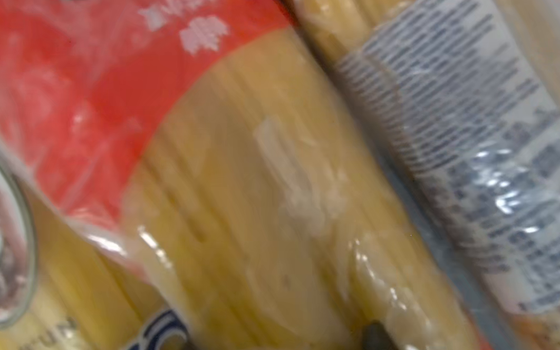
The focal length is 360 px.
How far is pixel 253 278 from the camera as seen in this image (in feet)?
0.24

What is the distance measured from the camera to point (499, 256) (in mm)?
100

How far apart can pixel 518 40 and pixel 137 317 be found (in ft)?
0.38

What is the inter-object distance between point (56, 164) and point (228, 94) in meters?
0.04

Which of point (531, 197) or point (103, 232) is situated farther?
point (531, 197)

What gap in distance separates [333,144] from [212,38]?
3.5 centimetres

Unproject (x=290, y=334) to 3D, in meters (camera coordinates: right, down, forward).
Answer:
(0.002, 0.030, 0.076)

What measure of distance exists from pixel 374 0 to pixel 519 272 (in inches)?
3.17

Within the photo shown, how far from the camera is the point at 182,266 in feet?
0.24

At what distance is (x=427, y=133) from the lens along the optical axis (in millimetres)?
91

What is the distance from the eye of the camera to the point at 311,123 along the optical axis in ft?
0.27

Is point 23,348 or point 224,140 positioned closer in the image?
point 224,140

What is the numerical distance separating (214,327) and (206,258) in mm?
13

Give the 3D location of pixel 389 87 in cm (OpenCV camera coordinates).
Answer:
(2.8, -2.1, 8.9)

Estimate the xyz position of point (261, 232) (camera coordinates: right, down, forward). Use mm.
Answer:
(-4, 11, 74)

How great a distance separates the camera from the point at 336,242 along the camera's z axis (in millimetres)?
79

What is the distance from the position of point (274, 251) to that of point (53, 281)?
0.06 m

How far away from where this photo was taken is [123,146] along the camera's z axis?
0.228 feet

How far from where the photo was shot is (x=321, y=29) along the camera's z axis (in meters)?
0.09

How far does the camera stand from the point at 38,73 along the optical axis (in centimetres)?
6.6

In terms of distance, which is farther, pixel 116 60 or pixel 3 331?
pixel 3 331
